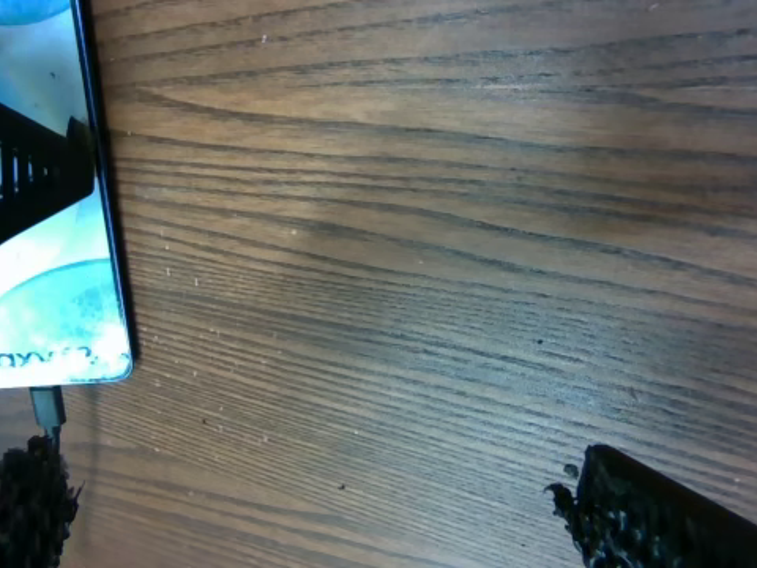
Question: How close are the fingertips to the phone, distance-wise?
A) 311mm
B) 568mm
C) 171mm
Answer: C)

